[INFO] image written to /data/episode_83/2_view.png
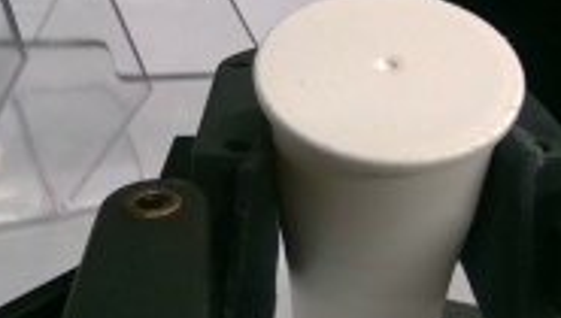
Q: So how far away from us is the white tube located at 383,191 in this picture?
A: 78 mm
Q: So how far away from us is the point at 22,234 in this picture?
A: 233 mm
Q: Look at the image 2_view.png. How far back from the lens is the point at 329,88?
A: 81 mm
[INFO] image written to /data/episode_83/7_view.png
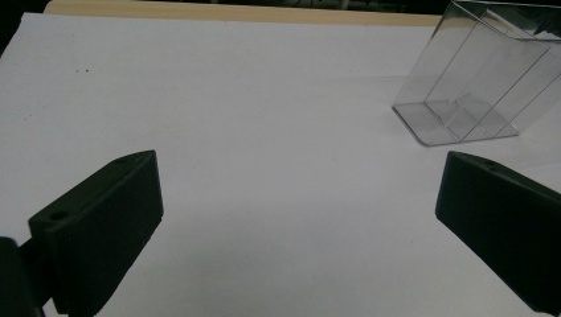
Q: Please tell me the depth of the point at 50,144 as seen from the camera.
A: 196 mm
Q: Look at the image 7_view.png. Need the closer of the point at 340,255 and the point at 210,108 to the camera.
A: the point at 340,255
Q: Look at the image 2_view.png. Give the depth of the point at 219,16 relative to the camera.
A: 226 mm
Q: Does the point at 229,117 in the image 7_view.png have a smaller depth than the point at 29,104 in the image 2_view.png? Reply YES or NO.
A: NO
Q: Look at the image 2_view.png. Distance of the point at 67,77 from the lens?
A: 161 mm
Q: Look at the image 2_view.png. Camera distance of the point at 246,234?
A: 81 mm
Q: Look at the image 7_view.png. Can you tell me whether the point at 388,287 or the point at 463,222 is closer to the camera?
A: the point at 463,222
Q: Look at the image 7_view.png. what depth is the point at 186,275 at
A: 154 mm
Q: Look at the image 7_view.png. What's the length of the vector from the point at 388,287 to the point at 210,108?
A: 187 mm
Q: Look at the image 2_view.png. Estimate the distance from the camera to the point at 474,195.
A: 85 mm
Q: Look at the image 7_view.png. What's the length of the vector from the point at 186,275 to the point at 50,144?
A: 136 mm
